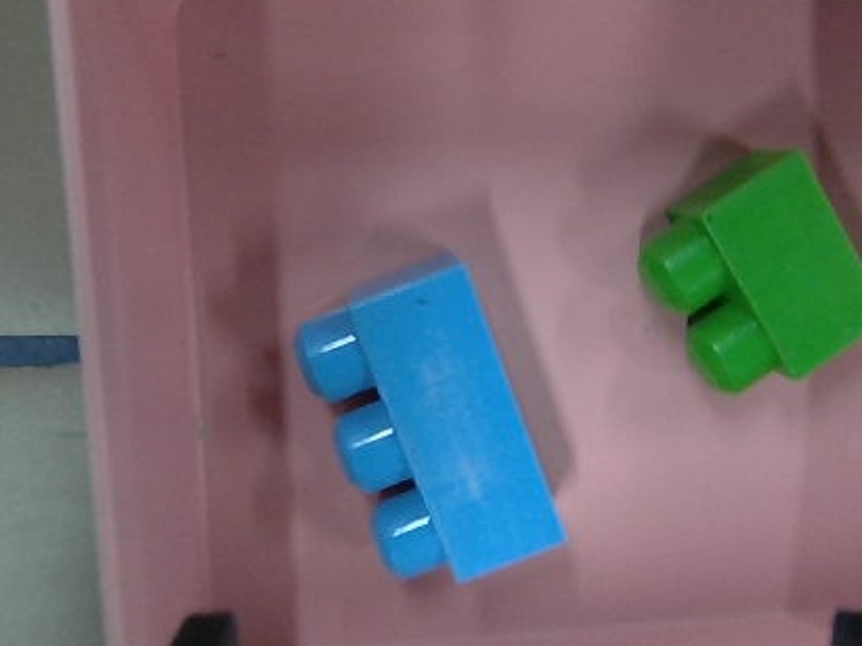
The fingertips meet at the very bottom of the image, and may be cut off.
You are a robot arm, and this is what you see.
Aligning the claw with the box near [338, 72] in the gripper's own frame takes 5.4 cm left and 10.4 cm up.
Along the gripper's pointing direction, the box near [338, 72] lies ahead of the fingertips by 15.8 cm.
